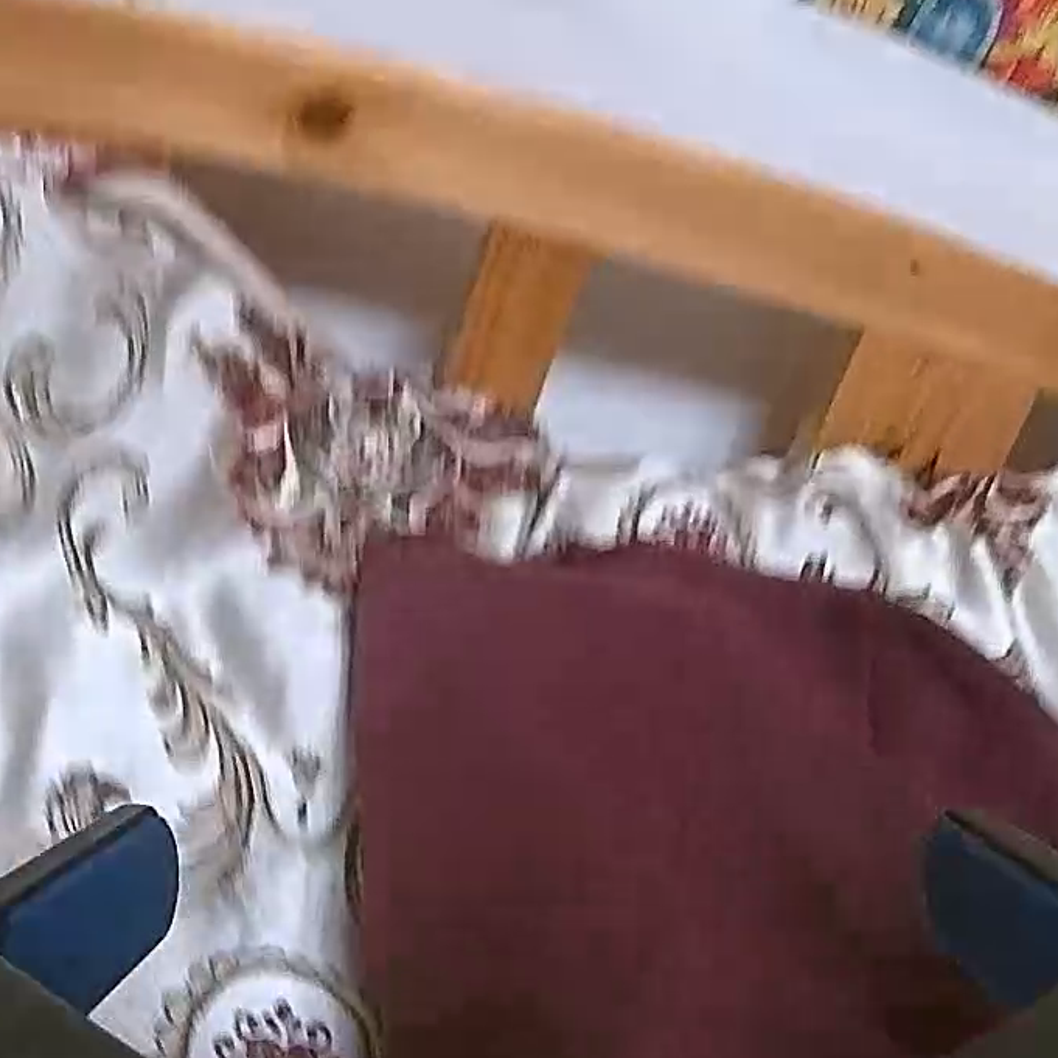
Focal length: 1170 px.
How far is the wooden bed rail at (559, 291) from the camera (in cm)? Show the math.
True size ≈ 13.6 cm
Edges: (528, 408), (606, 120)
Apparent size = √((606 - 528)² + (408 - 120)²) = 298 px
Depth = focal length × true size / apparent size = 1170 × 13.6 / 298 = 53.4 cm
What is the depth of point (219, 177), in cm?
48.0
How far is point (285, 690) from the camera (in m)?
0.378
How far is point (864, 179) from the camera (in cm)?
57.9
